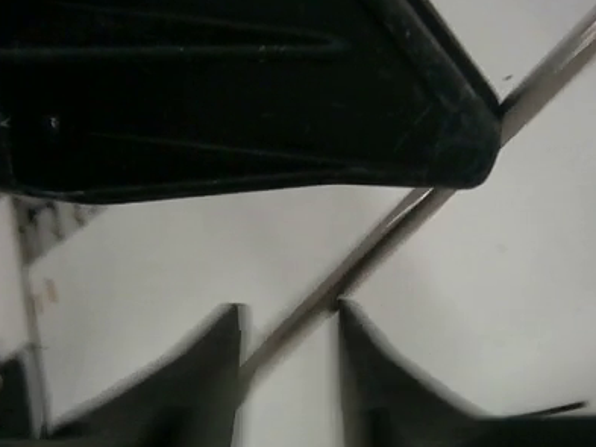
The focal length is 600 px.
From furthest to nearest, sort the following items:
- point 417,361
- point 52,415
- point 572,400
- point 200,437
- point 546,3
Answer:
point 52,415
point 546,3
point 417,361
point 572,400
point 200,437

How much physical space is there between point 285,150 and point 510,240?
12.88 inches

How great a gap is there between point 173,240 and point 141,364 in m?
0.110

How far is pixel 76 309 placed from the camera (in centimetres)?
55.3

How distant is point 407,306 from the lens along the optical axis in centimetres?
41.1

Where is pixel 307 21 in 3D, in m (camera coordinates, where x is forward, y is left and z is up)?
(0.090, -0.001, 0.030)

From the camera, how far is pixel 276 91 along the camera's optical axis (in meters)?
0.097

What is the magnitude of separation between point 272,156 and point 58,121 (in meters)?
0.035

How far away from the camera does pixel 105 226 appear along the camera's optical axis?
0.579 m

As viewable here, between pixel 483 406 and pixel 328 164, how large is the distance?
12.06 inches

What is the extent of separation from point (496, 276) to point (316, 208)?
0.152m

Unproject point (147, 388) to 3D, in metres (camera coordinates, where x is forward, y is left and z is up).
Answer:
(0.092, 0.023, -0.025)

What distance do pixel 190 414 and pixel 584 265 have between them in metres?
0.346

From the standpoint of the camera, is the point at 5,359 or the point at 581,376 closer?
the point at 581,376

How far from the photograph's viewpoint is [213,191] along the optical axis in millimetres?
102

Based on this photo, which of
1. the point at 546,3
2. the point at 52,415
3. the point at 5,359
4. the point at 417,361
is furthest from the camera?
the point at 5,359

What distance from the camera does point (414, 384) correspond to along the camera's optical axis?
0.300 feet

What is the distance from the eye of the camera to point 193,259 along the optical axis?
51.4 cm

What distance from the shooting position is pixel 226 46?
0.091 m

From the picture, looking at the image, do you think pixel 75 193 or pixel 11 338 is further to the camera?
pixel 11 338

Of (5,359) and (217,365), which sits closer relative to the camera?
(217,365)

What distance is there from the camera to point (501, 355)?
0.371 meters

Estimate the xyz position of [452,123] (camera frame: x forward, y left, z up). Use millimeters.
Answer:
(101, -26, 17)
